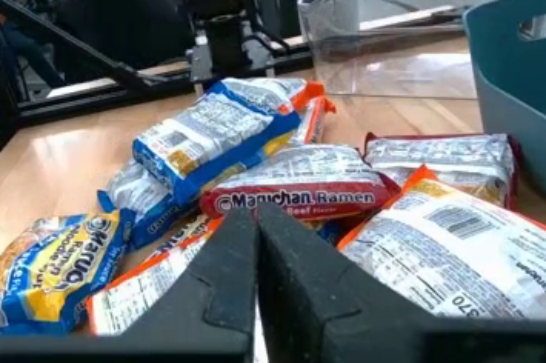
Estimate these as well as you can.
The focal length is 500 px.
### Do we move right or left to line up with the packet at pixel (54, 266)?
Going by the photo, left.

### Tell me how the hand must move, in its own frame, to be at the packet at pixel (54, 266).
It's 116 mm to the left, 147 mm down and 210 mm forward.

